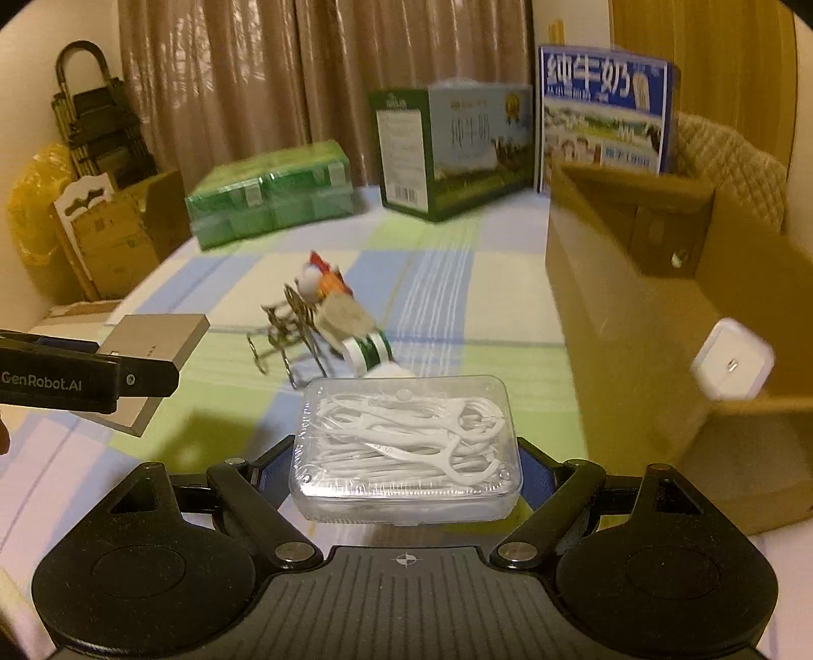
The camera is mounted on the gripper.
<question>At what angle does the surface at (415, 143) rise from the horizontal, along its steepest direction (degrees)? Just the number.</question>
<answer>89</answer>
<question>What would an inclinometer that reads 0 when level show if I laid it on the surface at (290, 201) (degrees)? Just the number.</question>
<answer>90</answer>
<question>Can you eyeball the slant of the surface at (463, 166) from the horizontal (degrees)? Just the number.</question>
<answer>89</answer>
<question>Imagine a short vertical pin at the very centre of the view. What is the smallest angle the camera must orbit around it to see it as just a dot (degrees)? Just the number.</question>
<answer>52</answer>
